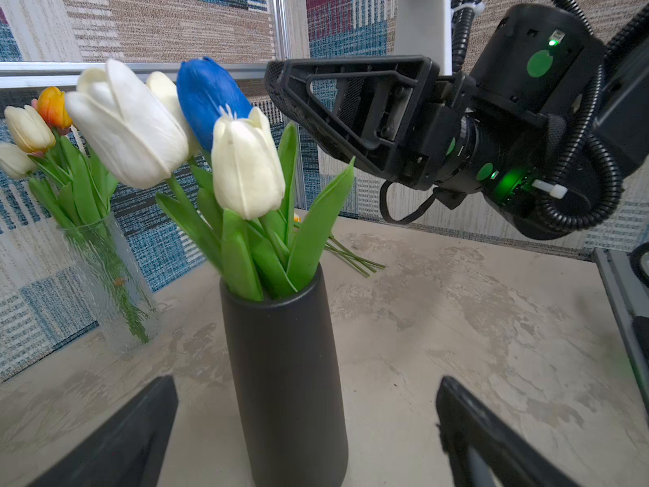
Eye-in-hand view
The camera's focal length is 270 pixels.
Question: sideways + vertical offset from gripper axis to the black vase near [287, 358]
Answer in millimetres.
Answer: 9 mm to the left, 57 mm down

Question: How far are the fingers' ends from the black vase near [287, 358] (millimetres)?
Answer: Around 84 mm

